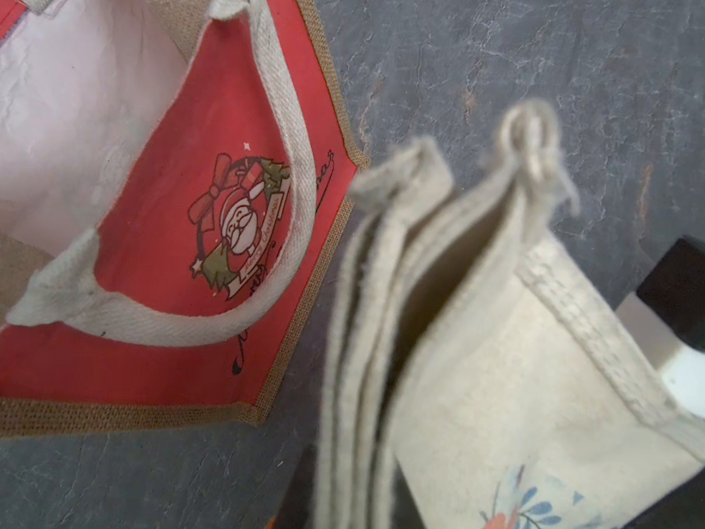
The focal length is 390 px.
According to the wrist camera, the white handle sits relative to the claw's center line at 1.0 centimetres up.
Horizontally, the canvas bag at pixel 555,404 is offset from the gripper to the right.
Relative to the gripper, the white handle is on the left.
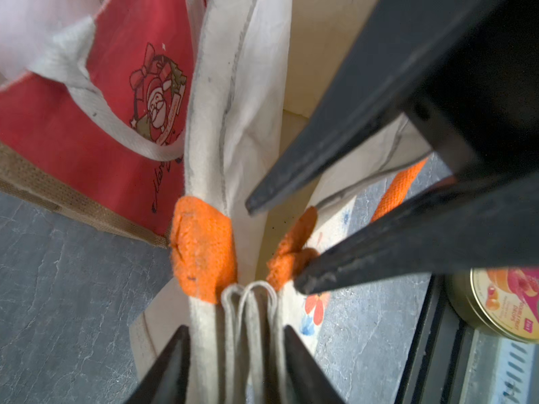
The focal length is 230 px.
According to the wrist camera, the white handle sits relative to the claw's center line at 9.4 centimetres up.
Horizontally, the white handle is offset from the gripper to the left.
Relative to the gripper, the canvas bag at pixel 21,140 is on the left.
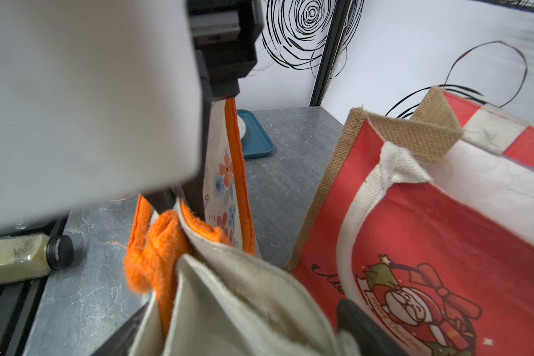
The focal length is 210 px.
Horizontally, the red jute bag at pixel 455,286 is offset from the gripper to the right.
